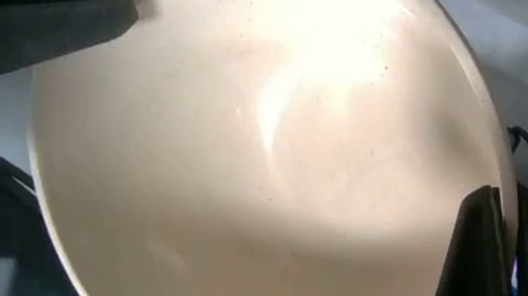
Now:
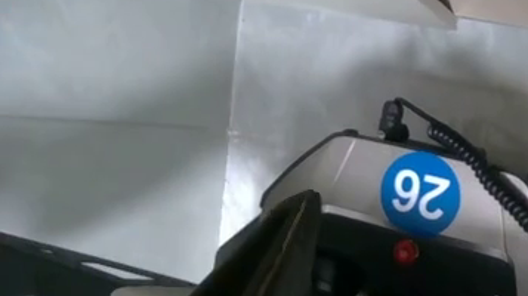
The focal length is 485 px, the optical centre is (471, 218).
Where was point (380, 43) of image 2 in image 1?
[498, 43]
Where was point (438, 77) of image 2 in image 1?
out of view
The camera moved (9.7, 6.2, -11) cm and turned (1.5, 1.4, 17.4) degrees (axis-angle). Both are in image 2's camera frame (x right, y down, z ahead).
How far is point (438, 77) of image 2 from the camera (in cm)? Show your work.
In image 1: out of view, so can't triangulate
Estimated depth ≈ 78.9 cm
